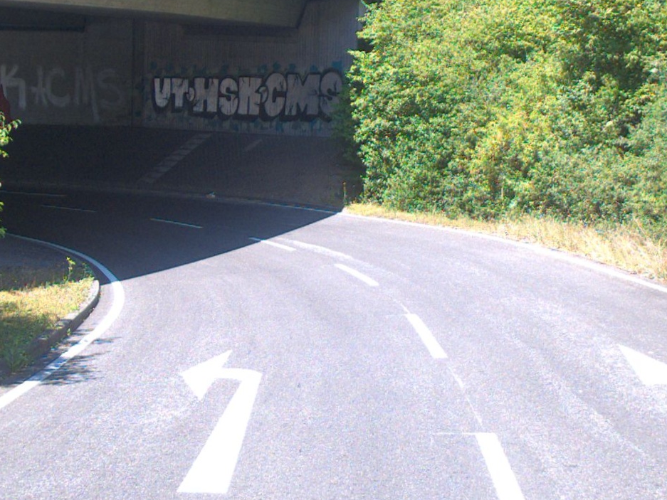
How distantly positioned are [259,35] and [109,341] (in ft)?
103

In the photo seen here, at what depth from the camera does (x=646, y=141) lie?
22143 millimetres

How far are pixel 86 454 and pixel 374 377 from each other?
315 centimetres

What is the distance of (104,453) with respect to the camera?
6.73 metres

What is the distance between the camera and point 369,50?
38.0m

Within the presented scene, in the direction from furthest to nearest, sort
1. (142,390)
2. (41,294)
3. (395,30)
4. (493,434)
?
1. (395,30)
2. (41,294)
3. (142,390)
4. (493,434)

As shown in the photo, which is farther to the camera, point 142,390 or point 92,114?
point 92,114

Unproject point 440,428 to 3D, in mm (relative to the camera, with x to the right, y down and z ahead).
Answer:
(694, 1097, 7511)

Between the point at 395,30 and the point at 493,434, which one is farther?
the point at 395,30

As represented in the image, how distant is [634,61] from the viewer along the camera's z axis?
2354cm

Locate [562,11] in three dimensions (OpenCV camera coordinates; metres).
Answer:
(4.92, -4.89, 24.63)

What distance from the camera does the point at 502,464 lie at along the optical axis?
6499mm

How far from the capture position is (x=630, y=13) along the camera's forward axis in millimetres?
23373

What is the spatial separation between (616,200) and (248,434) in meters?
15.1

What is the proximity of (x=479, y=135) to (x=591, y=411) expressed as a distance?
1982 cm

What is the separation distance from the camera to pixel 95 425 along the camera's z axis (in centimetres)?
755

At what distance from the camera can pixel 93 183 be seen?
129 ft

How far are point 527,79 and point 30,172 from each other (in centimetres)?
2300

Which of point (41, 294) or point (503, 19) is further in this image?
point (503, 19)

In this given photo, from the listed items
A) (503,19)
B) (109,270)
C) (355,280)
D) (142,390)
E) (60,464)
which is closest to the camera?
(60,464)

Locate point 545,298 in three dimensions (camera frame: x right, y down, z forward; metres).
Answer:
(2.63, 0.57, 14.35)

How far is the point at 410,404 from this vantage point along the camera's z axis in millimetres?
8203

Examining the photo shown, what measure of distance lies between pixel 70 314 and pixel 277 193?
2152 cm
